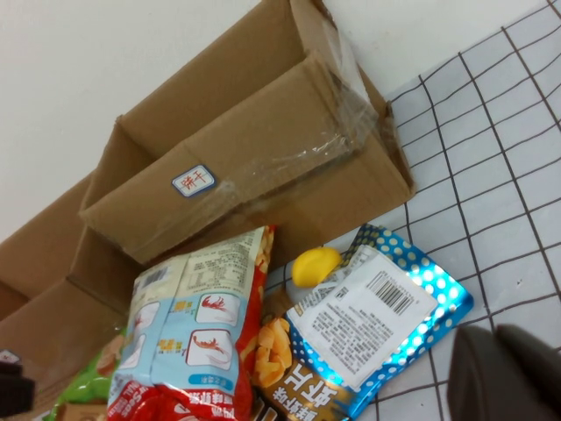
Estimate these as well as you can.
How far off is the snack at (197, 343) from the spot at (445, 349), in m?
approx 0.187 m
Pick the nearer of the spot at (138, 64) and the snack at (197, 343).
I'd say the snack at (197, 343).
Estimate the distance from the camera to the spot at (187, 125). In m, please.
The spot at (187, 125) sits about 0.641 m away.
